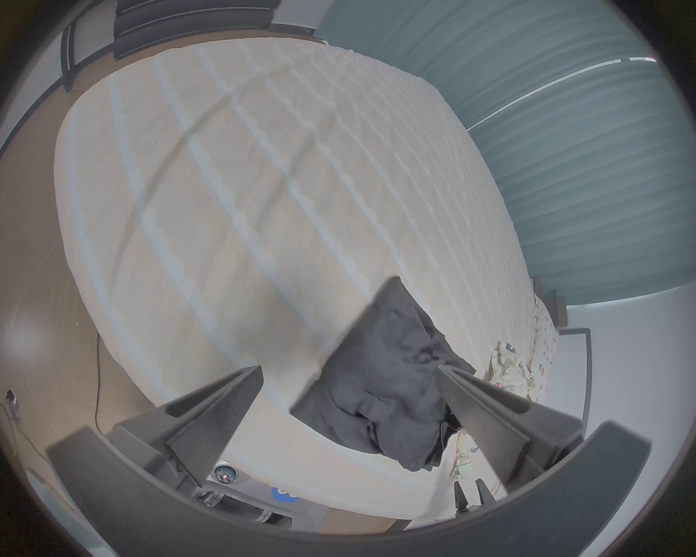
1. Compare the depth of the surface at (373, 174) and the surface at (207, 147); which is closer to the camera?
The surface at (207, 147).
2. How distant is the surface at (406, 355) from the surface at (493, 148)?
59.7 inches.
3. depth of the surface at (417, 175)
13.3 inches.
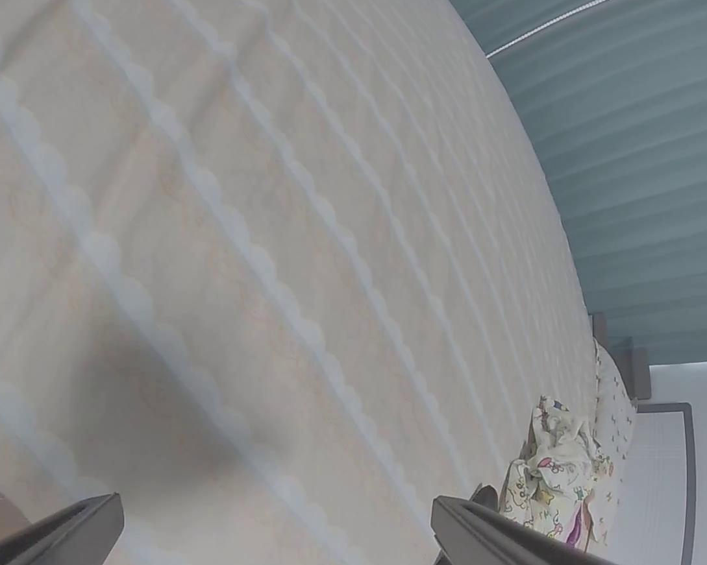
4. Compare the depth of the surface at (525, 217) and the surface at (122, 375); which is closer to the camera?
The surface at (122, 375).
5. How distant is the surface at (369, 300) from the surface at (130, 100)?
8.3 inches.
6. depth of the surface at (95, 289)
4.9 inches.
